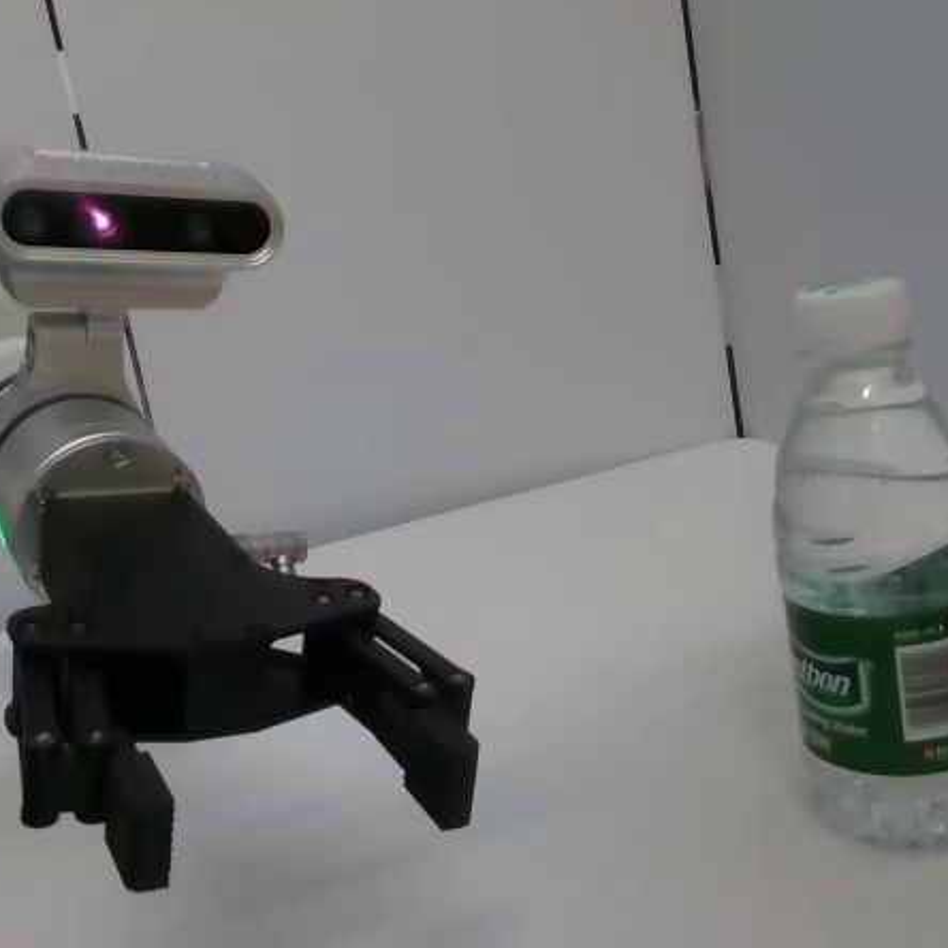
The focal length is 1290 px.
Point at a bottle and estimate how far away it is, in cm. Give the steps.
Pixel: (876, 504)
Endpoints: (843, 280), (917, 845)
Apparent span = √((917 − 843)² + (845 − 280)²) = 570 px
Actual span ≈ 17.9 cm
Distance from the camera = focal length × actual span ÷ apparent span = 1290 × 17.9 ÷ 570 = 40.5 cm
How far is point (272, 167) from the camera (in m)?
0.836
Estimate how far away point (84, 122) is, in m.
0.811
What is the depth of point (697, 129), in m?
0.882
